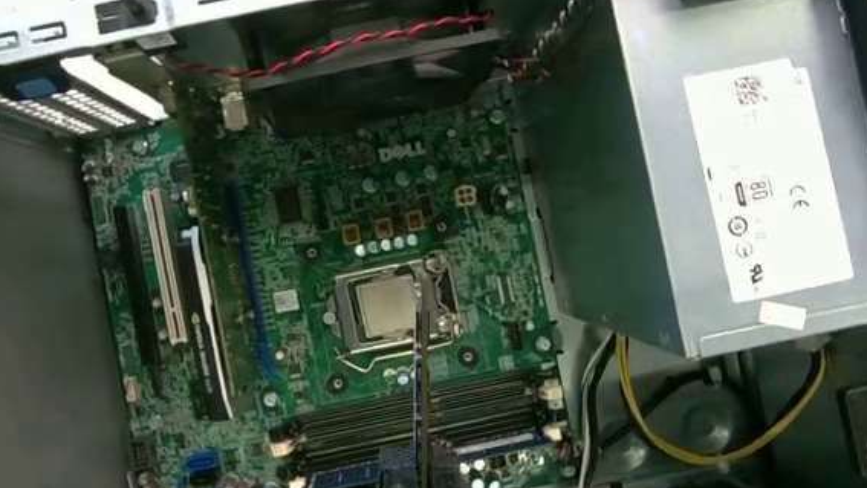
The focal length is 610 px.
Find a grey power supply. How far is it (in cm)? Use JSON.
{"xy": [753, 165], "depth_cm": 20.4}
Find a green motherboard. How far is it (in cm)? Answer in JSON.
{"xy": [355, 213], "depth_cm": 34.4}
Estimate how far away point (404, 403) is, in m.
0.341
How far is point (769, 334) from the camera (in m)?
0.202
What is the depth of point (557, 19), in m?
0.259
